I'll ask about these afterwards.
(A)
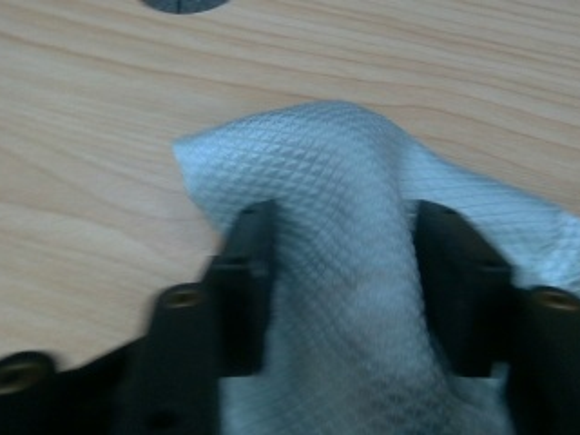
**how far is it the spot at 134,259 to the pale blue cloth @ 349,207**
0.064 m

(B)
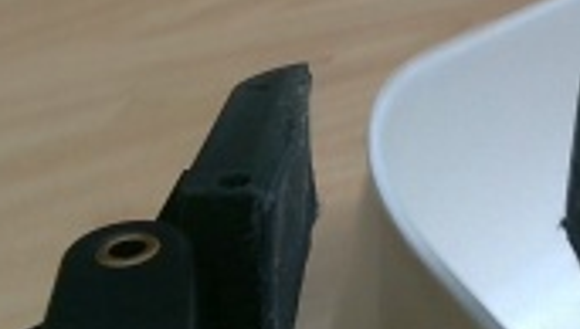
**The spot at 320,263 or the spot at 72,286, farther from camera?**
the spot at 320,263

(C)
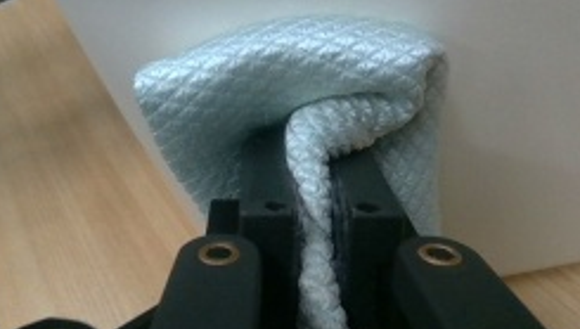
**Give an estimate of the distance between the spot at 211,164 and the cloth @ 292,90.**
0.021 m

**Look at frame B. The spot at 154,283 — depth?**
0.068 m

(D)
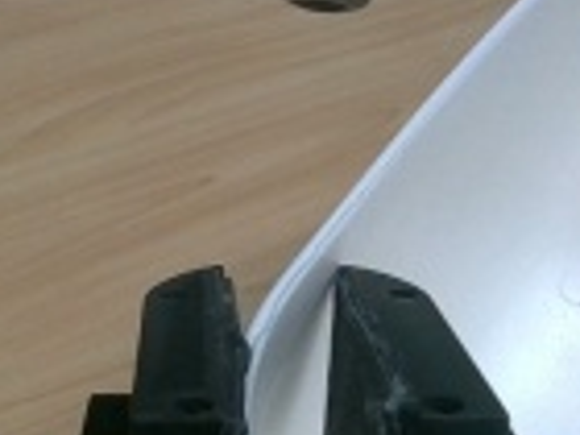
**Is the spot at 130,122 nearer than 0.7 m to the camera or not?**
yes

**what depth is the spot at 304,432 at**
0.132 m

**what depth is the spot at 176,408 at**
0.078 m

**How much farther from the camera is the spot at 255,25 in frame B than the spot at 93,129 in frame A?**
0.264 m

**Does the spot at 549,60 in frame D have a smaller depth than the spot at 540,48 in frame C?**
no

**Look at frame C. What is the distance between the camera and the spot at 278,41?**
0.087 m

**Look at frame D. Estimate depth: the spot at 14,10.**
0.434 m

